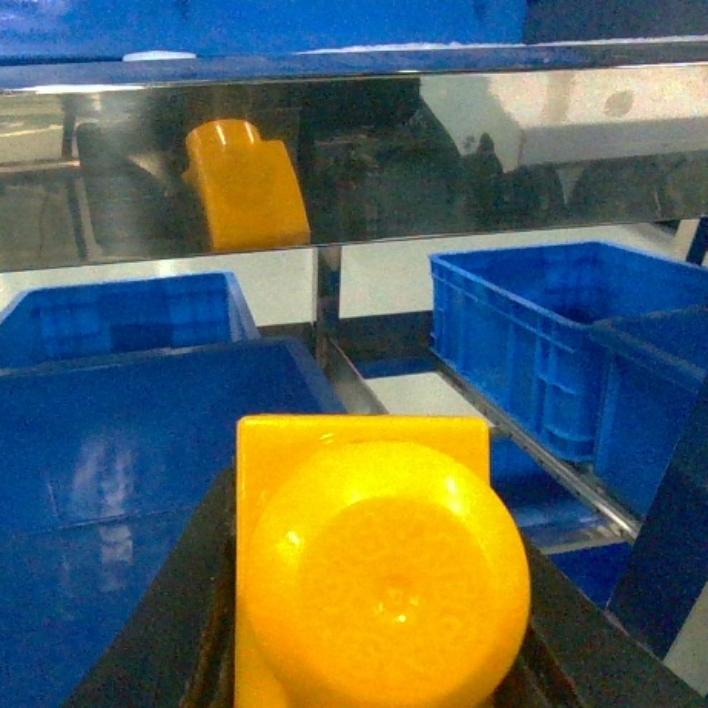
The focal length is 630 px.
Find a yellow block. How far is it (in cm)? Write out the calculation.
Location: (378, 578)
Edges: (238, 562), (526, 562)
Size in the image = 526 - 238 = 288 px
True size ≈ 3.0 cm
Distance from the camera = focal length × true size / size in the image = 630 × 3.0 / 288 = 6.6 cm
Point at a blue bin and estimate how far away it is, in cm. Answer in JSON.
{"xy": [69, 479], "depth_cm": 58.7}
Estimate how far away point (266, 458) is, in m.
0.076
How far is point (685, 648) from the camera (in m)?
0.283
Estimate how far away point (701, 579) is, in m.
0.262
